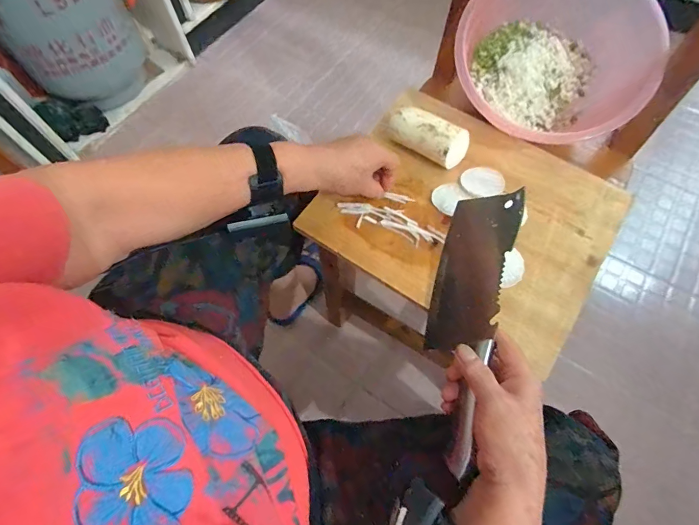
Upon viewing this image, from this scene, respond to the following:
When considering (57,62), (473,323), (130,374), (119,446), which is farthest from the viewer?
(57,62)

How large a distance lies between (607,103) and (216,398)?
2.042 feet

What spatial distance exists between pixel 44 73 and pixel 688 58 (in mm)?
1375

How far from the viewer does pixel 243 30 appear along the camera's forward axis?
4.440ft

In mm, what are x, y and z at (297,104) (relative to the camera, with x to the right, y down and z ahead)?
(-168, -511, 1260)

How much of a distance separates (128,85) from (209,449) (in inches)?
48.15

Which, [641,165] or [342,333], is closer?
[342,333]

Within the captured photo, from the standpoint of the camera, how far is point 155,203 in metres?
0.344

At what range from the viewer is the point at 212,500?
247 mm

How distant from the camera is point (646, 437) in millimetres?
842

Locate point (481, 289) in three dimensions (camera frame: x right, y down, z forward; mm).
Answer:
(138, 29, 407)

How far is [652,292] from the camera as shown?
0.941m

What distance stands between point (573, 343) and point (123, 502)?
0.972 meters

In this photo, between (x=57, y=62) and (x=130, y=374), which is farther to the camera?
(x=57, y=62)

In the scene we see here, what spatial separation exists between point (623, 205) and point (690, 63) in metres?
0.183

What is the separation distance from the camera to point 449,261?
461mm

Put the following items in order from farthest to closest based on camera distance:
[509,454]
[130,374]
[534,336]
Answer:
[534,336] → [509,454] → [130,374]

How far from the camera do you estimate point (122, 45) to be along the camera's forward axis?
1.088 metres

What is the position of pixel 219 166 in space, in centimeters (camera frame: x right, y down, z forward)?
(-12.3, -9.0, 36.7)

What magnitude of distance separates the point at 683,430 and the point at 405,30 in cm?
132.6

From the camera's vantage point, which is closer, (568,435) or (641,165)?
(568,435)

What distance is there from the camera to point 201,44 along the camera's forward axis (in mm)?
1299

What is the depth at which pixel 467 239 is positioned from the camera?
45.3 cm
